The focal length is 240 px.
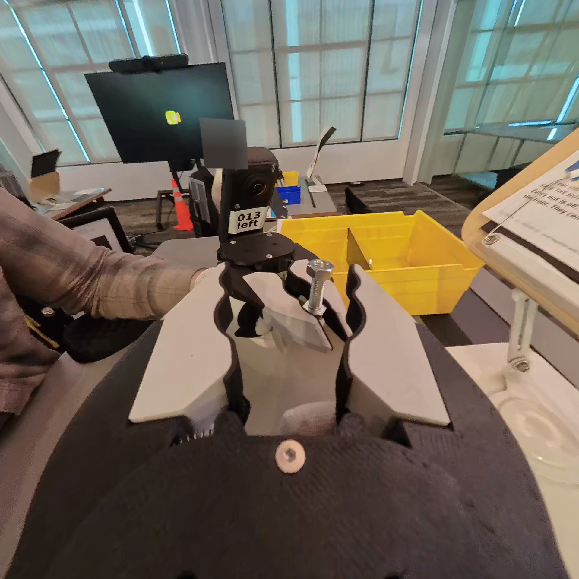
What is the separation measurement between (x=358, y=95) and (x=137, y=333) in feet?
17.670

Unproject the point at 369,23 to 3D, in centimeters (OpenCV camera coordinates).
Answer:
(123.3, -408.9, 372.8)

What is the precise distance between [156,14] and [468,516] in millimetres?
5749

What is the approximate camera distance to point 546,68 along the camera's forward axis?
4032 millimetres

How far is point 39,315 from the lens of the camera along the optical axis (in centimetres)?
128.4

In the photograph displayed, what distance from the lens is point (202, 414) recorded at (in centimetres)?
6.5

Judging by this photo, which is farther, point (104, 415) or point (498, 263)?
point (498, 263)

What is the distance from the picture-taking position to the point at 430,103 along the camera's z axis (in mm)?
4010

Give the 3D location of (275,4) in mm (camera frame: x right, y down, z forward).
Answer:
(-207, -4213, 3585)

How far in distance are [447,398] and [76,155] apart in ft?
21.901

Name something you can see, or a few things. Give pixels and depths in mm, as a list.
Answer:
- yellow bin [407, 272]: 334 mm

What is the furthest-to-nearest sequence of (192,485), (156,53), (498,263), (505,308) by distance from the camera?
(156,53) > (505,308) > (498,263) > (192,485)

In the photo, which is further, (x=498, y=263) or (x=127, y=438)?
(x=498, y=263)

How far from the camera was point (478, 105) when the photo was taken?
427.5cm

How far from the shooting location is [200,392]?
65 mm

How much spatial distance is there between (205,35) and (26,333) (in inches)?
200.46

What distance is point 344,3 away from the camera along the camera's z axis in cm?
360.1

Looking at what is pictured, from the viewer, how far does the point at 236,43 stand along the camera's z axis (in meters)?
3.829
